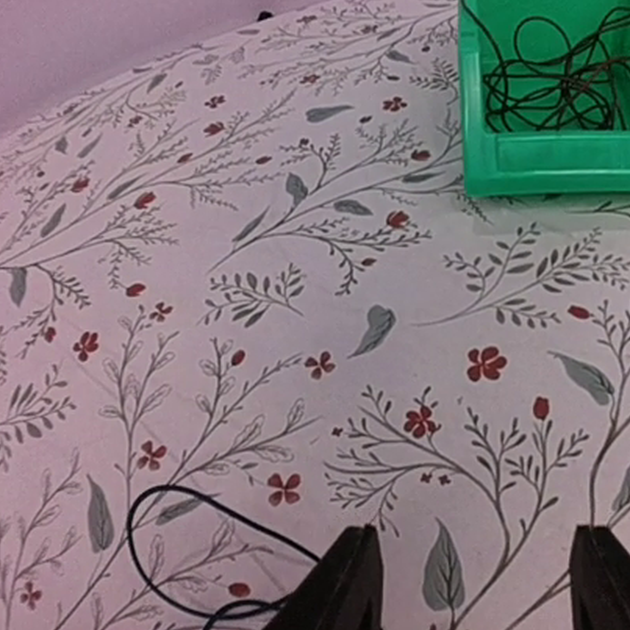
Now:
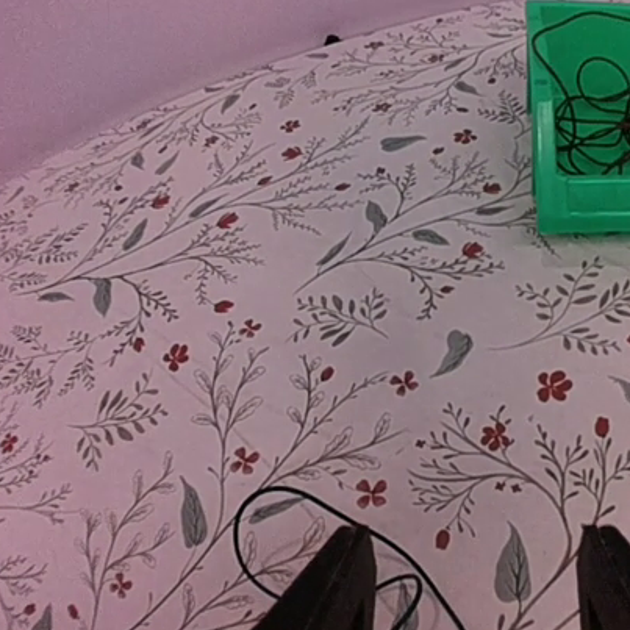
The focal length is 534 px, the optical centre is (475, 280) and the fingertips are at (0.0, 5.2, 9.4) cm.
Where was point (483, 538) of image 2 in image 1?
[409, 537]
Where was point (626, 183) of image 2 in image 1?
[563, 140]
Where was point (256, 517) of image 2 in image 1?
[163, 517]
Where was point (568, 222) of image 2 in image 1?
[498, 183]
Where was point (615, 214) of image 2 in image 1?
[550, 173]
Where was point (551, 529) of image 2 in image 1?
[485, 525]
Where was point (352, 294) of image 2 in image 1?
[267, 271]
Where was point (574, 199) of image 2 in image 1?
[505, 157]
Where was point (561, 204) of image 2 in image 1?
[491, 162]
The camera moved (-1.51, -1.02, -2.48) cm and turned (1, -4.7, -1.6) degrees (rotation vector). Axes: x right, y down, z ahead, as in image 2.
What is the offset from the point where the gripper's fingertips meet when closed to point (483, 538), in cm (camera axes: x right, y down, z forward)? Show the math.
Match in image 1: (409, 537)
Lens distortion: too large to triangulate
Depth by eye ≈ 19.4 cm
Right of the camera ≈ 0.3 cm
Down from the camera ≈ 10.2 cm
Offset = (right, down, depth) - fingertips = (0.3, 10.2, 19.4) - (0.0, 5.2, 9.4) = (0.3, 5.0, 10.0) cm
Between the fingers? no
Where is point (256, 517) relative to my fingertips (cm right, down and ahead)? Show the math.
Match in image 1: (163, 517)
Lens distortion: too large to triangulate
Depth by eye ≈ 20.0 cm
Right of the camera ≈ -9.3 cm
Down from the camera ≈ 10.1 cm
Offset = (right, down, depth) - fingertips = (-9.3, 10.1, 20.0) - (0.0, 5.2, 9.4) = (-9.3, 4.9, 10.6) cm
Between the fingers? no
